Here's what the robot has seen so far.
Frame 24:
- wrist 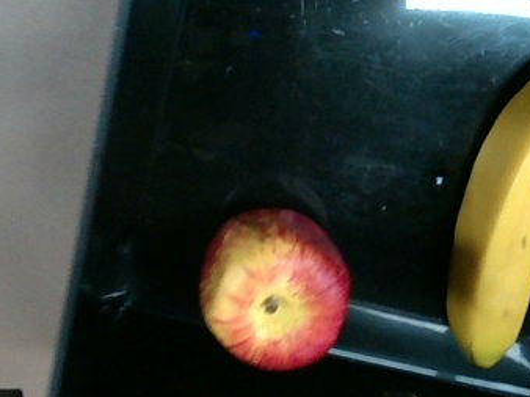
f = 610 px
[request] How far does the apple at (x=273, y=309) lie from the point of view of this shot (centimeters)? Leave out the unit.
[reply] 27.0
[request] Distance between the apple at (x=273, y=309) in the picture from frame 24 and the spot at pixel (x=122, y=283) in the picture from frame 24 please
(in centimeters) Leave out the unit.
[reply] 10.3
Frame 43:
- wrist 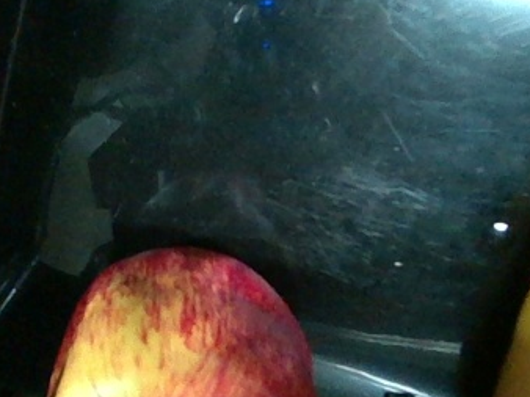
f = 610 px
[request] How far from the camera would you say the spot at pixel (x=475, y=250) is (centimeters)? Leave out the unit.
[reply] 18.2
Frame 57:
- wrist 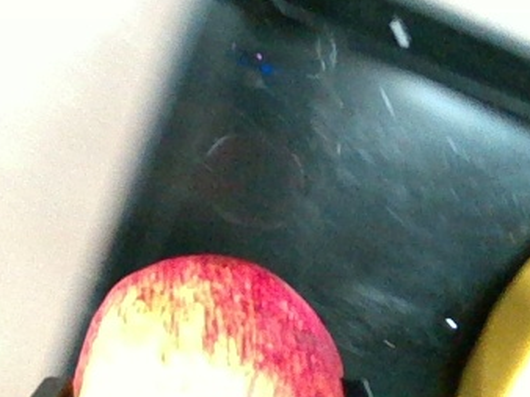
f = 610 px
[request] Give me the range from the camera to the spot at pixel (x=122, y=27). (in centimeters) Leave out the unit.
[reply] 27.1
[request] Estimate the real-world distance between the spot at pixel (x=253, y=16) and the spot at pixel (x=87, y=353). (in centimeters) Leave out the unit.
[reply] 17.2
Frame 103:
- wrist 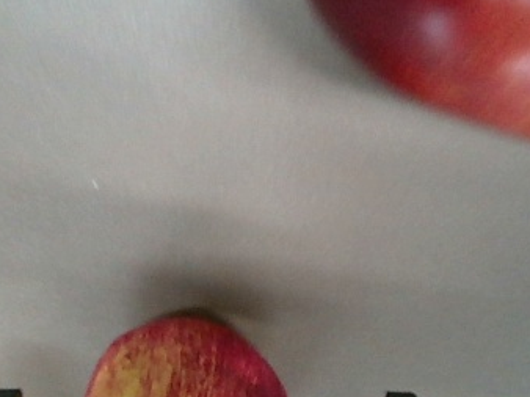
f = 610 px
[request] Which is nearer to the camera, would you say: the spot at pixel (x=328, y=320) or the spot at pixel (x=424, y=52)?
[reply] spot at pixel (x=424, y=52)
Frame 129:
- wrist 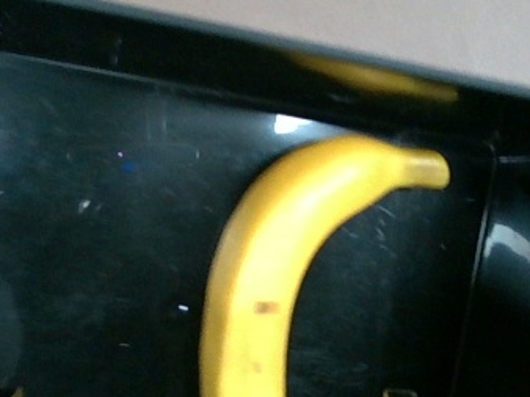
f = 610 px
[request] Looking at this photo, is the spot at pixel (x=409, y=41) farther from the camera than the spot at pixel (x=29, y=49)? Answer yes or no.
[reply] Yes
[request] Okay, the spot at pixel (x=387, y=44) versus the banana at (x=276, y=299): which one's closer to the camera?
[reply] banana at (x=276, y=299)
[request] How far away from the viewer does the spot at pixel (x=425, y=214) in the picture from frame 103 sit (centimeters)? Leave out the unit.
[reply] 19.2
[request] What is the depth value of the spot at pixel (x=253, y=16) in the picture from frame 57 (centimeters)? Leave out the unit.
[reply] 26.7
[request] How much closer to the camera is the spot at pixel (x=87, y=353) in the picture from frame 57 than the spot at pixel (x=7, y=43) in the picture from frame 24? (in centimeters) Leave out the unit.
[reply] 15.3
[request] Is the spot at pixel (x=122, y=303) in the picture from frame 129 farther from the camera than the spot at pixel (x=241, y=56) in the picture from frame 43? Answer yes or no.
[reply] Yes
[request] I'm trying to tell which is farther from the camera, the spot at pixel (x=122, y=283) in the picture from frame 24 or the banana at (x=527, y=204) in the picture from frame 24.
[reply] spot at pixel (x=122, y=283) in the picture from frame 24
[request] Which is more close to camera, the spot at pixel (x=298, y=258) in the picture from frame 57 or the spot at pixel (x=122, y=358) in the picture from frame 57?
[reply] spot at pixel (x=122, y=358) in the picture from frame 57
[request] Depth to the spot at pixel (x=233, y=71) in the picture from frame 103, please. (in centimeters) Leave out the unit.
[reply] 18.4
